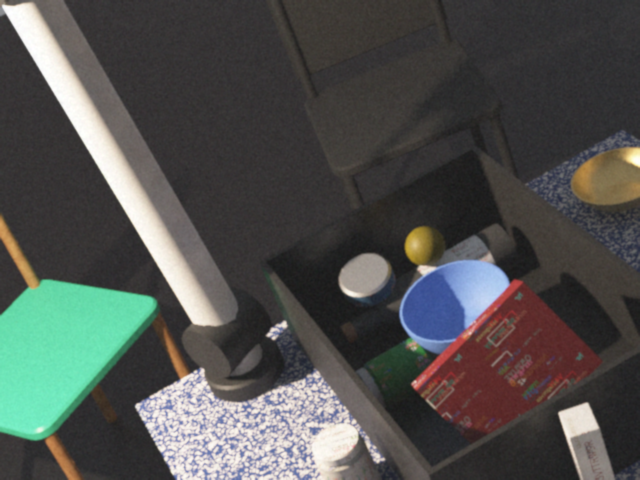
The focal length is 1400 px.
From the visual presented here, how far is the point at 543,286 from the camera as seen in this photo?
2.198 m

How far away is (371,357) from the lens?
2.199 meters

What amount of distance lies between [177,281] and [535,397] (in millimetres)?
584

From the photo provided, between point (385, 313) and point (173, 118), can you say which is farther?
point (173, 118)

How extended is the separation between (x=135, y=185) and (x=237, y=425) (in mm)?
417

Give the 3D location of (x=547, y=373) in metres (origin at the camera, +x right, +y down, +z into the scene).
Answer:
(0.305, 0.179, 1.878)

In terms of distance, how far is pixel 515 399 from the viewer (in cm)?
187.7

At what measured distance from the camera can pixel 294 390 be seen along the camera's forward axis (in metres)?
2.202

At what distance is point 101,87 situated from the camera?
1.983 m

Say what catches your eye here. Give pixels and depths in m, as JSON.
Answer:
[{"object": "can", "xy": [367, 280], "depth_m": 2.184}, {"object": "jar", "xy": [344, 454], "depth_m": 1.908}]

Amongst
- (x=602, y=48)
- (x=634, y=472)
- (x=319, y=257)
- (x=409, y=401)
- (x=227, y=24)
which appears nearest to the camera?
(x=634, y=472)

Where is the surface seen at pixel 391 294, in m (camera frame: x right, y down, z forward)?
(0.112, 0.086, 2.199)

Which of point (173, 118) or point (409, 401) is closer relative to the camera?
point (409, 401)

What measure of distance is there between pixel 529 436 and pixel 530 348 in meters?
0.158

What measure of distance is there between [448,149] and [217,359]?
6.803ft

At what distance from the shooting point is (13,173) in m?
4.943

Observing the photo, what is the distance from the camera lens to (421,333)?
209.5 centimetres

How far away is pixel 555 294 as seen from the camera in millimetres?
2173
